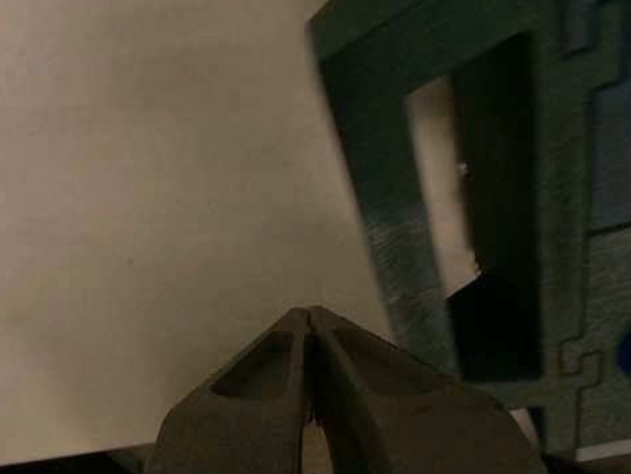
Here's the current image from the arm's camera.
| farther from camera (the spot at (166, 374) vs the spot at (188, 12)) | spot at (166, 374) |
| the spot at (383, 406) → the spot at (188, 12) length (mm) | 147 |
| the spot at (82, 314) depth (mm) | 270 |
| 3D distance between the spot at (166, 374) and the spot at (183, 355) (mm) | 19 |
| the spot at (183, 355) z distance from camera (mm) | 296 |
| far object the spot at (383, 406) vs the spot at (12, 31) | spot at (12, 31) |
